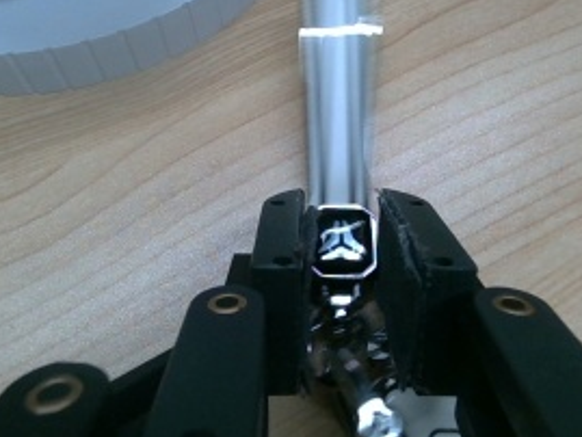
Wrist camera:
Input: whats closer to the camera the spot at x=409, y=187 or the spot at x=206, y=11
Use a full sentence.
Output: When the spot at x=409, y=187 and the spot at x=206, y=11 are compared by distance to the camera, the closer is the spot at x=409, y=187.
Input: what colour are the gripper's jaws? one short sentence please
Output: the jaws are black.
Input: Depth to the spot at x=1, y=1, please. (Unit: m) Use a full sentence.
Output: The spot at x=1, y=1 appears at a camera distance of 0.14 metres.
Input: depth from camera for the spot at x=89, y=167
(Unit: m) Use a full sentence.
Output: The camera is separated from the spot at x=89, y=167 by 0.13 metres.
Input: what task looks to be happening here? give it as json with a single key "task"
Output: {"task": "gripping a shiny metal object on a table"}
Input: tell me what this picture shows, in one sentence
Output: a two-jawed gripper is closed around a shiny metallic item with an emblem on it, above a wood-grain surface with part of a pale ridged round object in the corner.
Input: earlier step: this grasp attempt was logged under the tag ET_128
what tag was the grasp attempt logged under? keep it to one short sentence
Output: it was logged under the tag ET_128.
